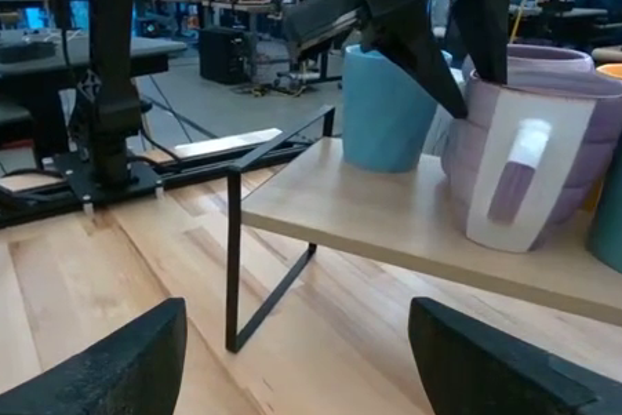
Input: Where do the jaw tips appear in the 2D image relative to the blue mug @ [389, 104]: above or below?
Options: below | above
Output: below
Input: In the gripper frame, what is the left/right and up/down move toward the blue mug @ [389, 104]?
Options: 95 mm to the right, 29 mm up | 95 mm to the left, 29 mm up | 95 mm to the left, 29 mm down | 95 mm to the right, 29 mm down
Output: 95 mm to the right, 29 mm up
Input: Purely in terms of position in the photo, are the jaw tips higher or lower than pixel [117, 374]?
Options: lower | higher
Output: higher
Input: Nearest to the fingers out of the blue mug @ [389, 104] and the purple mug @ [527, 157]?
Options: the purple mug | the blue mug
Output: the purple mug
